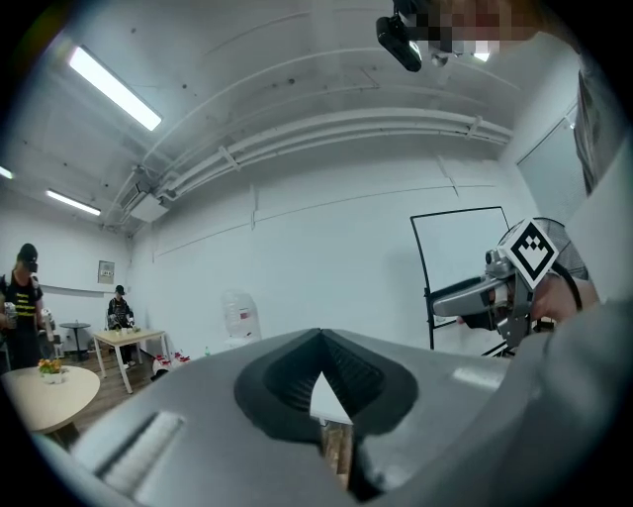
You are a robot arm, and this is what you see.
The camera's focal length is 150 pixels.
which one closer to camera, the spot at pixel (x=367, y=306) or the spot at pixel (x=339, y=159)? Tell me briefly.
Going with the spot at pixel (x=367, y=306).

which one closer to camera, the spot at pixel (x=267, y=175) or the spot at pixel (x=397, y=206)? Tell me briefly.
Going with the spot at pixel (x=397, y=206).

which one closer to camera, the spot at pixel (x=330, y=236) or the spot at pixel (x=226, y=212)? Tell me briefly.
Going with the spot at pixel (x=330, y=236).

How far back from the lens is the spot at pixel (x=220, y=309), in feet? Tell me briefly.
It's roughly 5.1 feet from the lens.

